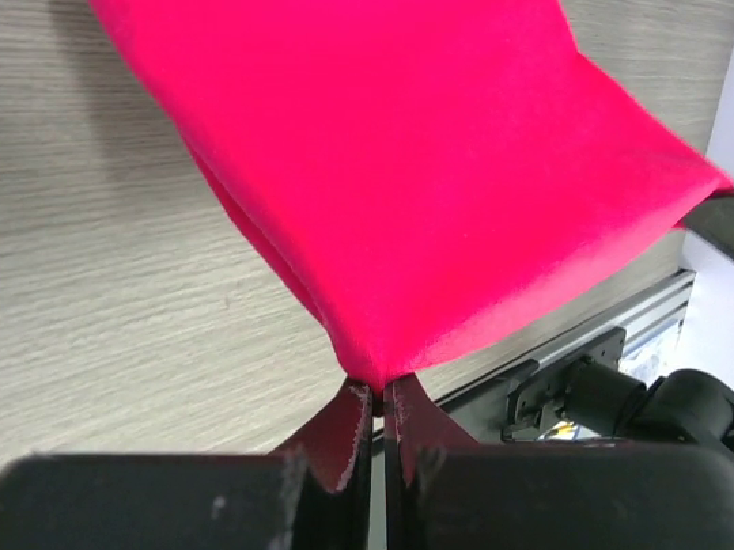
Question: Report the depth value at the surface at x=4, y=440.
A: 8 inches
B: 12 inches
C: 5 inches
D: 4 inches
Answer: A

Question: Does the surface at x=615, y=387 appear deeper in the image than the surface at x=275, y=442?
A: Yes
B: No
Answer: A

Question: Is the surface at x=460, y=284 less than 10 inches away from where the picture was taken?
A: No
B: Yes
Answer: B

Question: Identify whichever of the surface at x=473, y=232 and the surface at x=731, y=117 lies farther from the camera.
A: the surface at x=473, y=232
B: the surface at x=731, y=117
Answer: B

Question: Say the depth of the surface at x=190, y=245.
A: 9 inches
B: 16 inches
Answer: A

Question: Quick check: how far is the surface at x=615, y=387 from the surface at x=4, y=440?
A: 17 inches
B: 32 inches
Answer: A

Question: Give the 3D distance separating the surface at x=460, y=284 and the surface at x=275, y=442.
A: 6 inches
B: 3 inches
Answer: A

